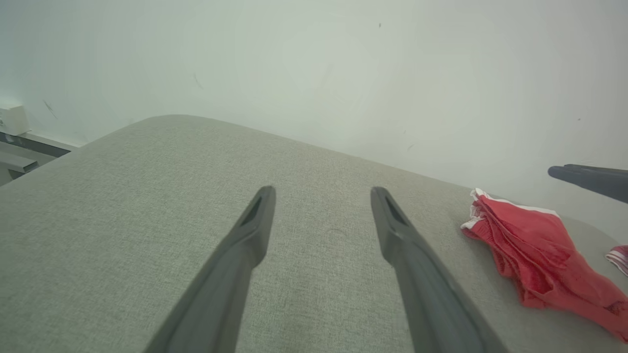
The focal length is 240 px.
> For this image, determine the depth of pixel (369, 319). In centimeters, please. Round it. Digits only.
20
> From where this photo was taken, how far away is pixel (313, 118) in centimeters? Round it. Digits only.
63
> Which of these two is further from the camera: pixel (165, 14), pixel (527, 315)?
pixel (165, 14)
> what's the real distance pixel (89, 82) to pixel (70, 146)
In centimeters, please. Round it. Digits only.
25
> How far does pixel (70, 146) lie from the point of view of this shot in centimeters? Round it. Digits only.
72
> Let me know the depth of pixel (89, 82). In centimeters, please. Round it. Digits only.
62
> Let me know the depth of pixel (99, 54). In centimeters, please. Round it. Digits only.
58
